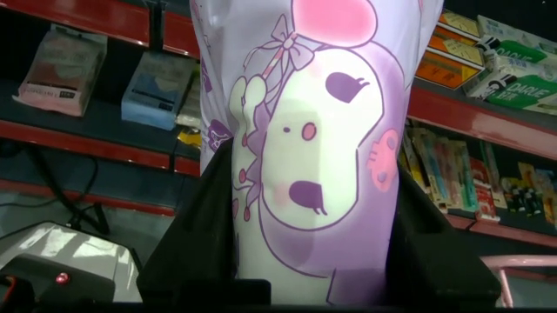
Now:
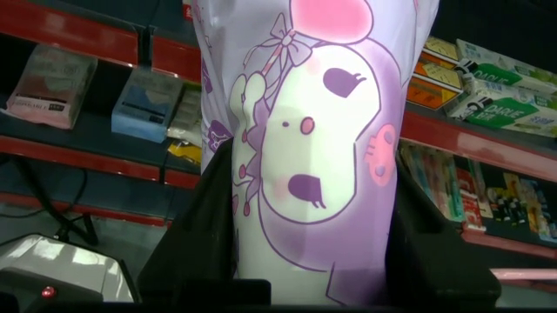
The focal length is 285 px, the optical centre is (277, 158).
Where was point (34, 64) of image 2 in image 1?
[44, 52]
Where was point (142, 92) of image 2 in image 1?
[151, 79]
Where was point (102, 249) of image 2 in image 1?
[113, 237]
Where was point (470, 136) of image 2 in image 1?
[490, 117]
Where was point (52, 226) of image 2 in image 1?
[64, 215]
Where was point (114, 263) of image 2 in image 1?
[125, 251]
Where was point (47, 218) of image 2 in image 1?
[59, 207]
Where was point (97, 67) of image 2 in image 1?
[106, 53]
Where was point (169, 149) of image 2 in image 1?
[178, 137]
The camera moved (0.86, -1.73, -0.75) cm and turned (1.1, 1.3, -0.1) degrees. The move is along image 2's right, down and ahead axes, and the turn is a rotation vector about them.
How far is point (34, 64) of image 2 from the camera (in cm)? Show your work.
Same point in image 1: (44, 52)
Lens distortion: small
With the camera's turn undone = (44, 52) rotated by (-1.1, -1.3, 0.1) degrees = (35, 56)
Shift in y = 56 - 64 = -8 px, too small to triangulate
Estimated depth ~ 63.2 cm
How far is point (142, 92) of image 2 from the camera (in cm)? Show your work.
Same point in image 1: (151, 79)
Lens distortion: small
With the camera's turn undone = (151, 79) rotated by (-1.1, -1.3, 0.1) degrees = (144, 84)
Shift in y = 84 - 92 = -8 px, too small to triangulate
Estimated depth ~ 68.1 cm
